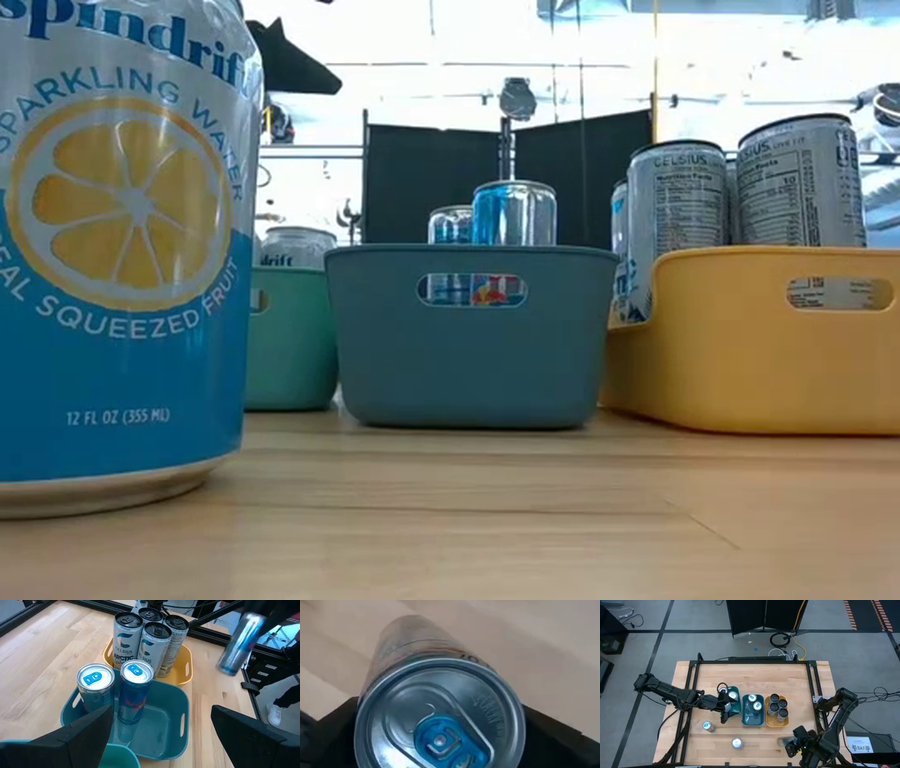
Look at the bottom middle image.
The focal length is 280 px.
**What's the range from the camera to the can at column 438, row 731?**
The can at column 438, row 731 sits about 85 mm away.

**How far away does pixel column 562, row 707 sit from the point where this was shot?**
I'd say 273 mm.

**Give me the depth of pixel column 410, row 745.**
Roughly 86 mm.

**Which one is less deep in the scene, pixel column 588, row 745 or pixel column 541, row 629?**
Pixel column 588, row 745, by the look of it.

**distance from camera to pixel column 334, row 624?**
284 mm, roughly.

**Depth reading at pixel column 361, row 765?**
I'd say 84 mm.

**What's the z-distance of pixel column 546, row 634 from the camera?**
Depth: 266 mm.

